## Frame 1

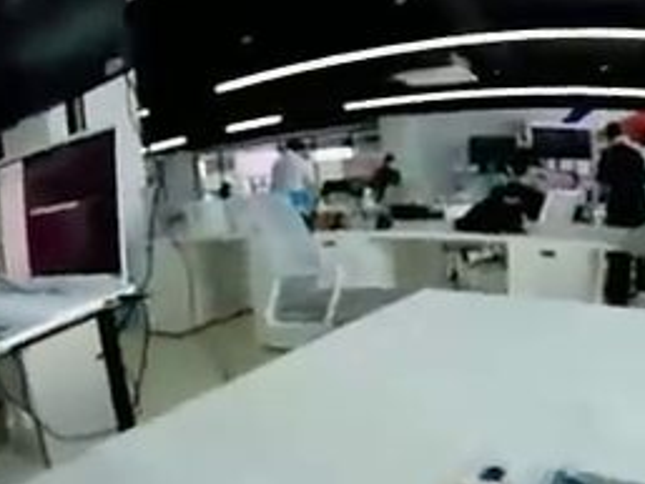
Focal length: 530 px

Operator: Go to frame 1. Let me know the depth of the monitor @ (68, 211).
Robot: about 0.74 m
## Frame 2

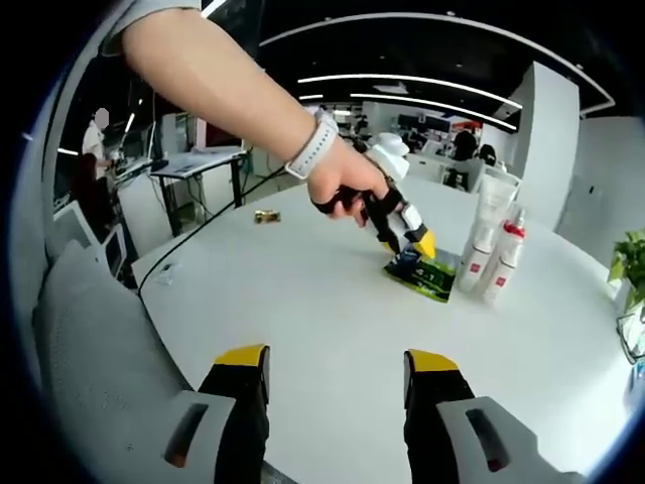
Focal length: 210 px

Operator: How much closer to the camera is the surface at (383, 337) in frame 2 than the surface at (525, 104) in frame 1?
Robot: 5.39 m
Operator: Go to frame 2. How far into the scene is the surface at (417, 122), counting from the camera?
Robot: about 4.26 m
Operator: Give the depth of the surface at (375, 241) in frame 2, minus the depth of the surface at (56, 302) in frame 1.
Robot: -0.25 m
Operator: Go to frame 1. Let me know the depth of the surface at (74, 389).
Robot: about 1.79 m
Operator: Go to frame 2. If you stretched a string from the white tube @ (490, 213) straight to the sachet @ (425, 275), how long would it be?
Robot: about 0.15 m
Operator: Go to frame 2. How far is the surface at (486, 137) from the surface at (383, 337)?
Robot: about 6.52 m
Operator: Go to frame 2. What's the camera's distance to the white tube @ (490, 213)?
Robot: about 0.25 m
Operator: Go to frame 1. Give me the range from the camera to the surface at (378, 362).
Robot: about 0.73 m
